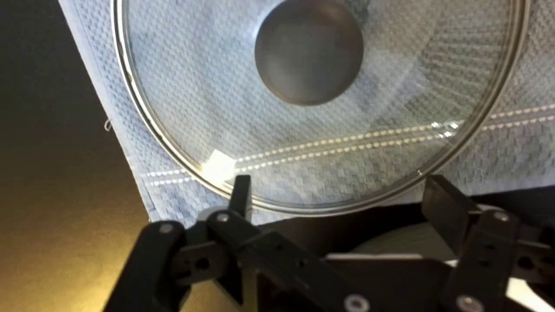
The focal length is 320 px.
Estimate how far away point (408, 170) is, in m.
0.252
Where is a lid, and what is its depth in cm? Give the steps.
Position in the image: (270, 111)
Edge pixels: (138, 107), (491, 107)
Size in the image = 491 - 138 = 353 px
Physical size: about 25.6 cm
Depth = focal length * physical size / size in the image = 320 * 25.6 / 353 = 23.2 cm
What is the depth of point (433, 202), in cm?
15.2
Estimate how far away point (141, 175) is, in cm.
27.2
